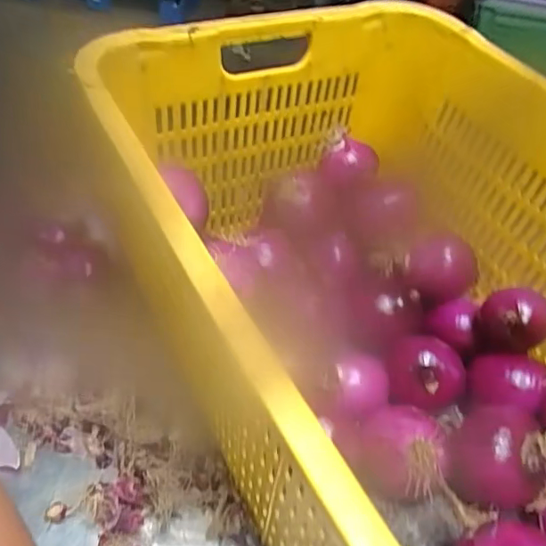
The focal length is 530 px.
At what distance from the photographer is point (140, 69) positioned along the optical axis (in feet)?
1.681

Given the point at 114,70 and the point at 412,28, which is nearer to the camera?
the point at 114,70

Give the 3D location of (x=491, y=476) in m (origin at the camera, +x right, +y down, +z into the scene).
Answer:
(0.197, 0.186, 0.489)

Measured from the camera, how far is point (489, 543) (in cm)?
43.1

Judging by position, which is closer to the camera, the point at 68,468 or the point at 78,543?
the point at 78,543

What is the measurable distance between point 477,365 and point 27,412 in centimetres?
47.2

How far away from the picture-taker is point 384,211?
666mm

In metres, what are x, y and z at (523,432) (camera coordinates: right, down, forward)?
(0.222, 0.143, 0.484)

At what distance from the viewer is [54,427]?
517 mm

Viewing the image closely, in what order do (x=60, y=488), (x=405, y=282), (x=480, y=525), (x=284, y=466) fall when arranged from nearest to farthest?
(x=284, y=466), (x=480, y=525), (x=60, y=488), (x=405, y=282)

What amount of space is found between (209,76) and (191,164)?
109 millimetres

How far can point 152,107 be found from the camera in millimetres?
545

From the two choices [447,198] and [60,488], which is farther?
[447,198]

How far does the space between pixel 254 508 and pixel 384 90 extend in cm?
53.4

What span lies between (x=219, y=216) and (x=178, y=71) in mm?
206

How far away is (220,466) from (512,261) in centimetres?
38.8

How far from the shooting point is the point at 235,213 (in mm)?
697

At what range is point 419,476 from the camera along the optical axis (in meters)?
0.472

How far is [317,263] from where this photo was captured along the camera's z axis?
2.010 ft

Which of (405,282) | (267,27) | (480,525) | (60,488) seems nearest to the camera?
(480,525)

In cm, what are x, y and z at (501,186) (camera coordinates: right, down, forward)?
(24.3, -9.2, 59.0)

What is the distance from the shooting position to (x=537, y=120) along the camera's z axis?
559 millimetres

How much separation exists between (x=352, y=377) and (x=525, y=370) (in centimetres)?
17.4
